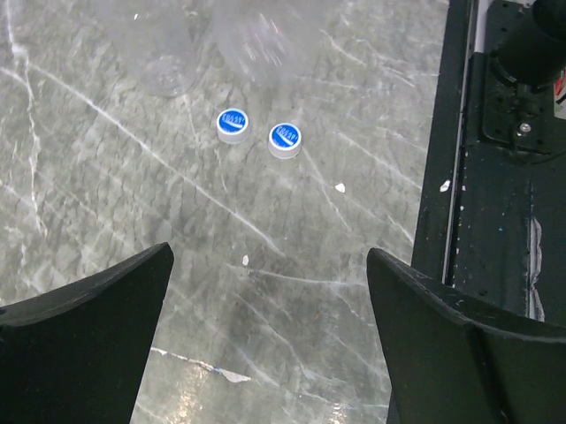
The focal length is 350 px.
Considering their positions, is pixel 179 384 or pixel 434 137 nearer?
pixel 179 384

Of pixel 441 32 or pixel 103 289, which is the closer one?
pixel 103 289

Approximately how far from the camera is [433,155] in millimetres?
332

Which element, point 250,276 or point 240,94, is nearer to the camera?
point 250,276

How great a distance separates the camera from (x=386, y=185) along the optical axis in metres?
0.314

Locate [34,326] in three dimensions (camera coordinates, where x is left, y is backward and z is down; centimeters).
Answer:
(5.0, -7.0, 2.3)

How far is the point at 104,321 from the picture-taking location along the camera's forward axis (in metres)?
0.095

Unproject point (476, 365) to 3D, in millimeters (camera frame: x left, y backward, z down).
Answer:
(-41, -72, 32)

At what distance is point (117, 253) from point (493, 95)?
0.385m

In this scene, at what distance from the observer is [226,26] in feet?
1.240

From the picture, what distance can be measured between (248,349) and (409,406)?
0.169m

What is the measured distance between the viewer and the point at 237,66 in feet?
1.173

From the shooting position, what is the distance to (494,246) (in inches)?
11.59

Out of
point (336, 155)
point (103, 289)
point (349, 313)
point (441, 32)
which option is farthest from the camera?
point (441, 32)

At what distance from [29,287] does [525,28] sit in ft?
1.594

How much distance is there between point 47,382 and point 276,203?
238mm

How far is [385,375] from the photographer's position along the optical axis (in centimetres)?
25.6

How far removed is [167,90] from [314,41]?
0.165m

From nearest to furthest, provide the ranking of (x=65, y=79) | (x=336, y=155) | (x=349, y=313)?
(x=349, y=313) → (x=336, y=155) → (x=65, y=79)

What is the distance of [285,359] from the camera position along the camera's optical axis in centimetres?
25.8

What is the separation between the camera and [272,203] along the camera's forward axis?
0.303 meters

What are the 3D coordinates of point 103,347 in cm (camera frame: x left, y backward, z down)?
(5.0, -9.6, 3.7)

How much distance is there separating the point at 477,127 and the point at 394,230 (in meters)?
0.143
